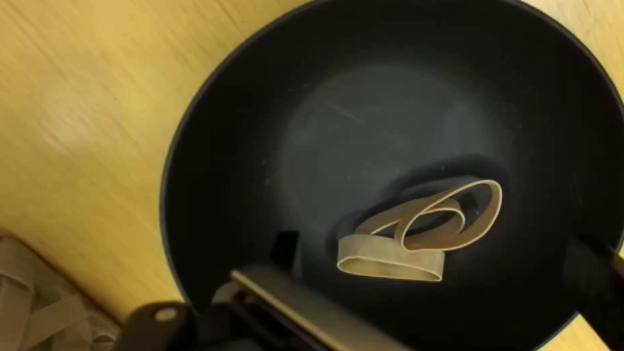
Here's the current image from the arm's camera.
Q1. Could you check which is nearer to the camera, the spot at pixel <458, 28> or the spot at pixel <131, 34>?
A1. spot at pixel <458, 28>

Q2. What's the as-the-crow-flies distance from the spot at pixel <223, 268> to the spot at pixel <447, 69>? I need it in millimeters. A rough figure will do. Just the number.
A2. 126

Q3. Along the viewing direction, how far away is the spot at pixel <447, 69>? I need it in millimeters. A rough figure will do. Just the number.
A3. 207

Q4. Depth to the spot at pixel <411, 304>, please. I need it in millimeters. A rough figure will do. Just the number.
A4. 242

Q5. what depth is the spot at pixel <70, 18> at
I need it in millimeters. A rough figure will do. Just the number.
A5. 213

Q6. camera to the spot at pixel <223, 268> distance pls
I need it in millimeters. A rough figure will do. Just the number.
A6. 208

